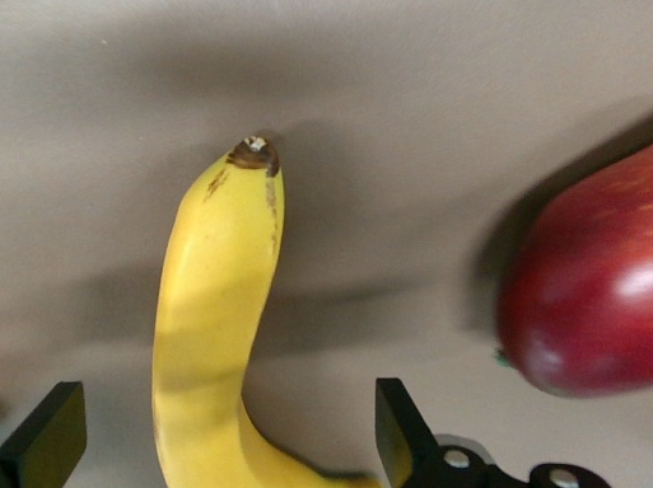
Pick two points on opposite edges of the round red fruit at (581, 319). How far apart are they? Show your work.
Actual size ≈ 7.0 cm
Opposite edges: (581, 181), (581, 397)
Apparent size = 397 - 181 = 216 px
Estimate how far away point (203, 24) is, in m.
0.153
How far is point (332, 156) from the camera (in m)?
0.173
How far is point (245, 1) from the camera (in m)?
0.151
